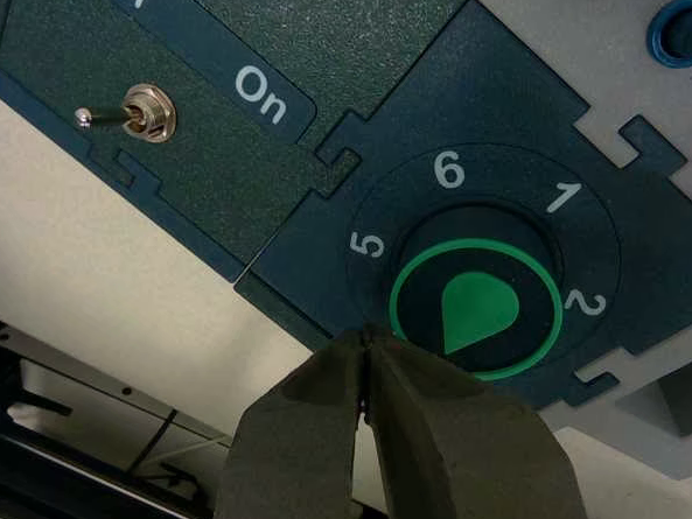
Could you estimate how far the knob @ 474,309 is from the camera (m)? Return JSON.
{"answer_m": 0.121}
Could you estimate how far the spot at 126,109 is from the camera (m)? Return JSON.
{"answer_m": 0.132}
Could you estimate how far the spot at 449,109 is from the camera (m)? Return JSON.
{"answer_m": 0.120}
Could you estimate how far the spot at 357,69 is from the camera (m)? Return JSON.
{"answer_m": 0.120}
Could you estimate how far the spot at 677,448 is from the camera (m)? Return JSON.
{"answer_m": 0.150}
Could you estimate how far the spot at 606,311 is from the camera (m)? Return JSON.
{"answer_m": 0.135}
